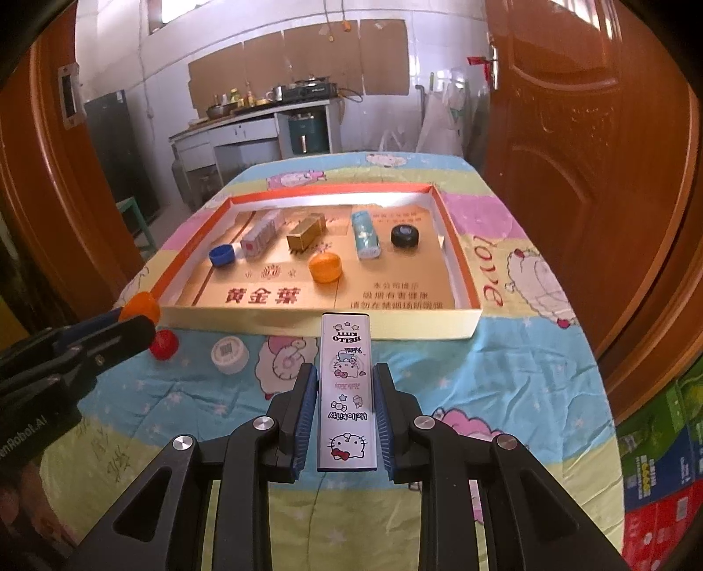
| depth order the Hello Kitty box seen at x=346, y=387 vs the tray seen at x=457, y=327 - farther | the tray |
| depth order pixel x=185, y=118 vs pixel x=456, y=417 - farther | pixel x=185, y=118 |
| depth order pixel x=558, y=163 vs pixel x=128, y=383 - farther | pixel x=558, y=163 |
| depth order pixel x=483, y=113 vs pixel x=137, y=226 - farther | pixel x=137, y=226 |
